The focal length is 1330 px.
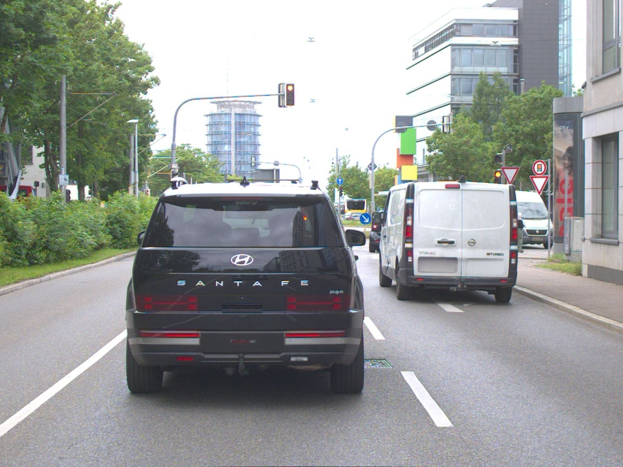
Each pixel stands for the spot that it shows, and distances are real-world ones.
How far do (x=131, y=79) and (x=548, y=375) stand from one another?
6179cm

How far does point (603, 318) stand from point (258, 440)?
33.9 feet

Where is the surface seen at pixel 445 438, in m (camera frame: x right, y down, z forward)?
(0.90, 1.36, 8.96)

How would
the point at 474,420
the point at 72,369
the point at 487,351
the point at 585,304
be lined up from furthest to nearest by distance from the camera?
1. the point at 585,304
2. the point at 487,351
3. the point at 72,369
4. the point at 474,420

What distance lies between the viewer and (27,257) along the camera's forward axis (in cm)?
2843

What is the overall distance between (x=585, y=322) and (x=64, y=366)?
26.9 ft

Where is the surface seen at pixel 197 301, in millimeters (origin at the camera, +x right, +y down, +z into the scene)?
(-815, 483, 9518)

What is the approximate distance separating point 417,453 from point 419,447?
17 cm

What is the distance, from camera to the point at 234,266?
9.20 metres

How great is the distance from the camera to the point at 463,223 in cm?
2073

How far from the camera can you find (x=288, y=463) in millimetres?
8047

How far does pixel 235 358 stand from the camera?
377 inches

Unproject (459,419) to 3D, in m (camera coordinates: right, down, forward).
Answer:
(1.09, 1.36, 9.84)

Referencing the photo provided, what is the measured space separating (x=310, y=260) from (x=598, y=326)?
29.9 ft

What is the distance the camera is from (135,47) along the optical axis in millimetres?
76265

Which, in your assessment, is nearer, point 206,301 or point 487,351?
point 206,301

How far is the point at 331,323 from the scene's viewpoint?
954 cm

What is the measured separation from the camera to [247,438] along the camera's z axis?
8931 millimetres

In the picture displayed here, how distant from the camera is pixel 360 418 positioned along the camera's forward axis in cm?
979

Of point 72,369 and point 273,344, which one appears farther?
point 72,369

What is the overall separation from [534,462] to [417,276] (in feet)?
41.2

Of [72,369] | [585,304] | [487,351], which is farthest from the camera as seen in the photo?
[585,304]
